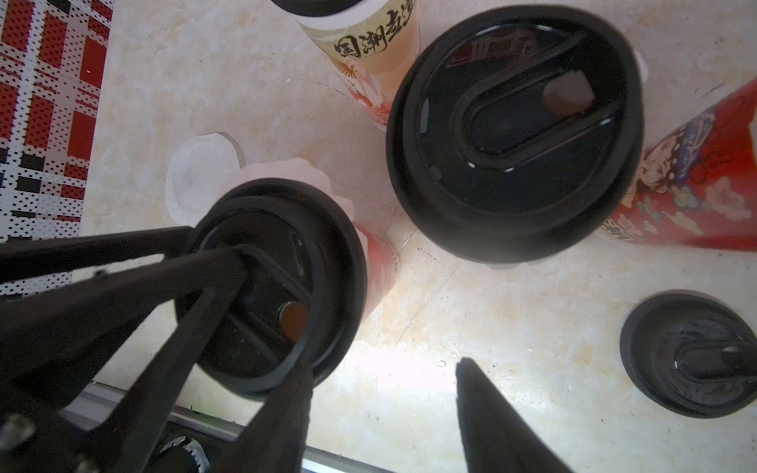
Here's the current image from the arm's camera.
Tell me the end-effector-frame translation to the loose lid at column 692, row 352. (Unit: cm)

Shift 24.2 cm right, 8.3 cm down and 8.5 cm forward.

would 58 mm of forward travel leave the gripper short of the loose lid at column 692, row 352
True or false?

true

